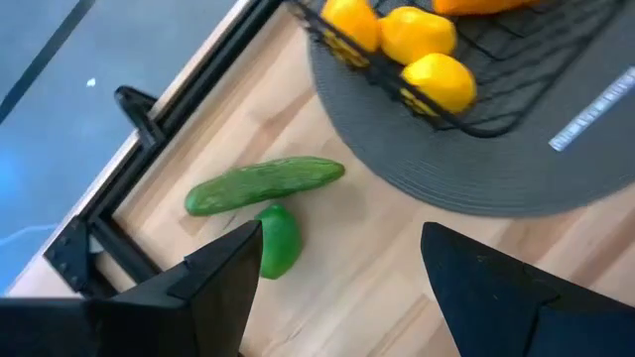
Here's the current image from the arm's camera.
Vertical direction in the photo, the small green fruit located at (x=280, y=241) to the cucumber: up.
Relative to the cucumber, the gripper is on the right.
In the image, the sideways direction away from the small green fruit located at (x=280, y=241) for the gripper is right.
